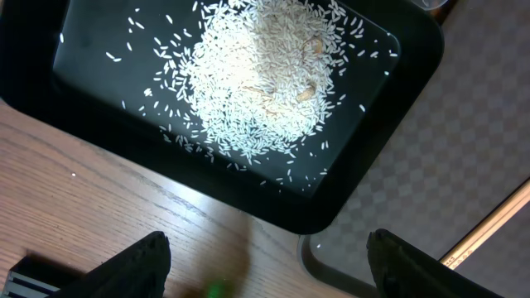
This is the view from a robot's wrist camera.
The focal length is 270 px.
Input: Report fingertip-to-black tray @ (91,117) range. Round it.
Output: 20cm, roughly.
